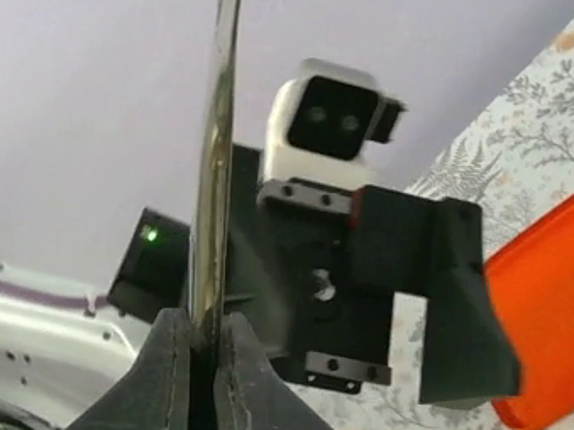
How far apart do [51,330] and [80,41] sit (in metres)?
0.431

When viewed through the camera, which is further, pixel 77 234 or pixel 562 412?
pixel 77 234

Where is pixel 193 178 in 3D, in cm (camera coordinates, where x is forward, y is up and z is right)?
(90.0, 4.5, -11.7)

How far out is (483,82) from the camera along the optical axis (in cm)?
93.7

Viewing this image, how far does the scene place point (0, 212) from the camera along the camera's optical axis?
85.9 cm

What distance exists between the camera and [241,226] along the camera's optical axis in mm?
308

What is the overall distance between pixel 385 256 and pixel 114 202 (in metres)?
0.587

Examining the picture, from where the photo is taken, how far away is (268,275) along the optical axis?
280 mm

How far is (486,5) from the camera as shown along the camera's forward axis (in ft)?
2.948

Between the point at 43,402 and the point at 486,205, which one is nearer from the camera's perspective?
the point at 43,402

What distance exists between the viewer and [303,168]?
0.376 meters

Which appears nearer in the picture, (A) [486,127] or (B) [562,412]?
(B) [562,412]

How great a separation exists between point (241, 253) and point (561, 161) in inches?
21.16

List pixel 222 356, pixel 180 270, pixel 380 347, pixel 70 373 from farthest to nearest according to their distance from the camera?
pixel 70 373
pixel 180 270
pixel 380 347
pixel 222 356

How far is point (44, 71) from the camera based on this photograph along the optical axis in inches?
31.75

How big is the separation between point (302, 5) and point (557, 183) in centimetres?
33.9

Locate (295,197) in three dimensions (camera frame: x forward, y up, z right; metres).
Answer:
(0.360, 0.008, 0.003)

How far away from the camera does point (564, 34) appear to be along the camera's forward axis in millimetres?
875

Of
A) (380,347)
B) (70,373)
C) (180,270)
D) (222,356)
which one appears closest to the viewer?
(222,356)

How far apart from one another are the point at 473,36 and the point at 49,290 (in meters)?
0.629

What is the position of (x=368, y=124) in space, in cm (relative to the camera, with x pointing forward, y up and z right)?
(37.8, 4.6, 4.0)

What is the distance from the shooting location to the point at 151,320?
42.9cm

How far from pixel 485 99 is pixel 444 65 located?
0.075 metres
